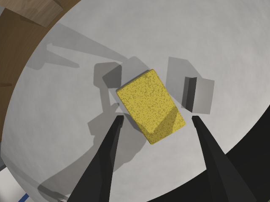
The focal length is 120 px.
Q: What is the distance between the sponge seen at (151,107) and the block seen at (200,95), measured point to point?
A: about 7.8 centimeters
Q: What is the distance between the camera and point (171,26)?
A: about 18.3 centimeters
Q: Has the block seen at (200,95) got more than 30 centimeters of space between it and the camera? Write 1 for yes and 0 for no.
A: 0
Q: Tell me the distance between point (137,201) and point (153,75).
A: about 32.4 centimeters
